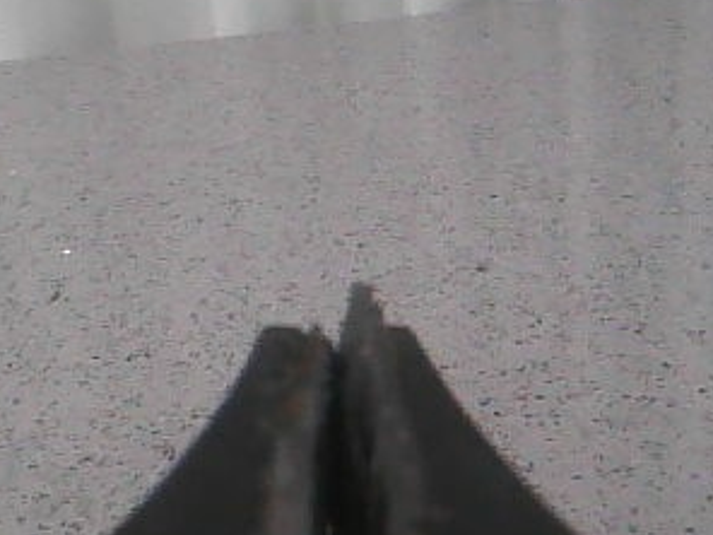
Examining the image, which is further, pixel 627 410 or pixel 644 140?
pixel 644 140

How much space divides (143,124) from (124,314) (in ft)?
0.67

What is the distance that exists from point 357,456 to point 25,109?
635mm

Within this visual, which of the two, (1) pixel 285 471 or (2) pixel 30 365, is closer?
(1) pixel 285 471

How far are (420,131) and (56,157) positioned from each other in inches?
7.76

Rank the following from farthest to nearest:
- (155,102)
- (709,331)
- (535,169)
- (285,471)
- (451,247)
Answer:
(155,102) → (535,169) → (451,247) → (709,331) → (285,471)

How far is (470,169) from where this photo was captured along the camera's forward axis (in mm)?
577

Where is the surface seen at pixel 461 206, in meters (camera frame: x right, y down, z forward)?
(0.048, -0.028, 0.546)

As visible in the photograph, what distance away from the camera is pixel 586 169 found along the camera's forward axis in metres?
0.57

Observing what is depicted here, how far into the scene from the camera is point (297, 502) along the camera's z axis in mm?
87

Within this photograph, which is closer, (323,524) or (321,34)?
(323,524)

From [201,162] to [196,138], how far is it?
0.110 ft

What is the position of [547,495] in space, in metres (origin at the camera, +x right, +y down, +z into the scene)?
(0.059, 0.070, 0.378)

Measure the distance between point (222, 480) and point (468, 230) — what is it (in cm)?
44.1

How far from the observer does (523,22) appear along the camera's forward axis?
2.495 feet

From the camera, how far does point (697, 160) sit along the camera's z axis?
22.33 inches

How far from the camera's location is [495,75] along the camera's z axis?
2.247 feet

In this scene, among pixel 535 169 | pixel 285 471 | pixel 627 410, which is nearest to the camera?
pixel 285 471

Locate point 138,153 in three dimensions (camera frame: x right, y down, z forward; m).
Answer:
(-0.117, -0.061, 0.629)

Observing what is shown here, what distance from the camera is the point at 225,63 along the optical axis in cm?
74.1

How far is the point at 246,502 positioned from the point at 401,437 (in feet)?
0.05

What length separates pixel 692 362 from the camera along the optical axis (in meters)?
0.43

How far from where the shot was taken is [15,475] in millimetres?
407
